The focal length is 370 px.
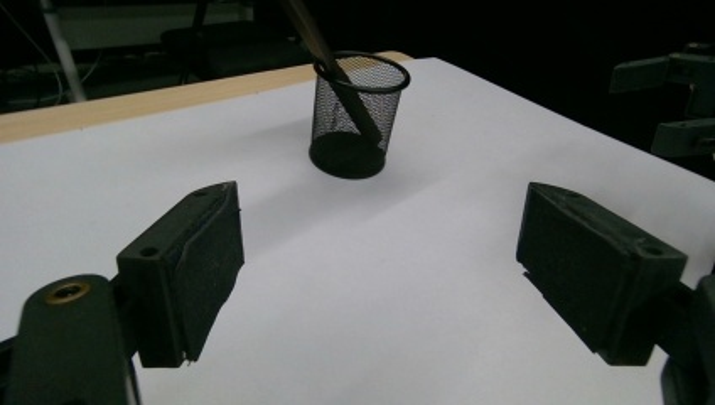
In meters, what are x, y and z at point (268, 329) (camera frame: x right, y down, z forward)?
(-0.058, 0.083, 0.238)

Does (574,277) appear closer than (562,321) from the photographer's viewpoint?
Yes

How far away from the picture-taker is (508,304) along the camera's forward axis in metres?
0.285

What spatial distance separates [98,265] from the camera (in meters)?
0.253

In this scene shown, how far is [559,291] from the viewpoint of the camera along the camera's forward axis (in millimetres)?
88

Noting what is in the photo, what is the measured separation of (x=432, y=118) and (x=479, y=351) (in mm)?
338

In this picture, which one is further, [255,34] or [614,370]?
[255,34]

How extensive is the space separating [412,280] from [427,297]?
18 mm

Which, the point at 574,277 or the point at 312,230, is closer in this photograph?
the point at 574,277

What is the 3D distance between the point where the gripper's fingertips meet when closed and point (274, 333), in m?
0.163

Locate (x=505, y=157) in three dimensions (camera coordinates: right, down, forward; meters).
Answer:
(0.185, -0.056, 0.458)

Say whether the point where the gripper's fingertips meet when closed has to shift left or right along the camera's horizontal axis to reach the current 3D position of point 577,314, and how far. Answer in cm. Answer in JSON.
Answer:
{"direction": "right", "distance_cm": 4.0}

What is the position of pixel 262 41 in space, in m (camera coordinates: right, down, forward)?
(-0.324, -0.550, 1.243)

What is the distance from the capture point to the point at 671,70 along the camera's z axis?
302 mm

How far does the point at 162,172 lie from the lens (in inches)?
13.26

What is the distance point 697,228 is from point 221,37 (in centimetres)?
128.7

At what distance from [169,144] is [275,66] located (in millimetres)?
863

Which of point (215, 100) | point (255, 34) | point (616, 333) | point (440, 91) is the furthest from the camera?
point (255, 34)

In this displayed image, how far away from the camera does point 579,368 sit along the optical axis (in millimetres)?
253

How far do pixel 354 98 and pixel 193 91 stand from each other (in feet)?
0.969

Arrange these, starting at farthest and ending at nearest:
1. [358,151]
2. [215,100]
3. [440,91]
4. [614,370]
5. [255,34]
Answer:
[255,34] > [440,91] > [215,100] > [358,151] > [614,370]

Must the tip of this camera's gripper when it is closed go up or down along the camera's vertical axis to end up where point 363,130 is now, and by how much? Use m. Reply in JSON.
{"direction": "up", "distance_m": 0.068}

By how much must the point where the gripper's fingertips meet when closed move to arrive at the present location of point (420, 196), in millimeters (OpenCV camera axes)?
(54, -8, 259)

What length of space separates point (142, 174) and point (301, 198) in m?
0.144

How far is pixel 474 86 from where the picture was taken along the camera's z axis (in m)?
0.626

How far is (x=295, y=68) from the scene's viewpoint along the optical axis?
0.619 metres

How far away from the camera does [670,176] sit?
19.29 inches
